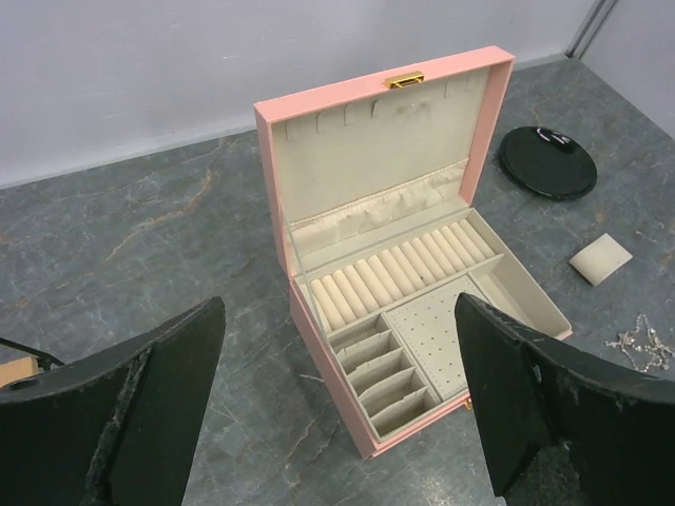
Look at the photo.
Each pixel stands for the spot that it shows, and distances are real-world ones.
Judging from the image, how far is point <499, 490> from point <169, 315>?

~41.6 centimeters.

is the camera less than 70 centimeters away from point <82, 250>
(yes/no)

Yes.

How much greater is the camera distance to point <585, 265> than to point <499, 490>?

~41.0 centimeters.

I'm checking: point <75, 193> further than 97 centimeters from the camera? (yes/no)

No.

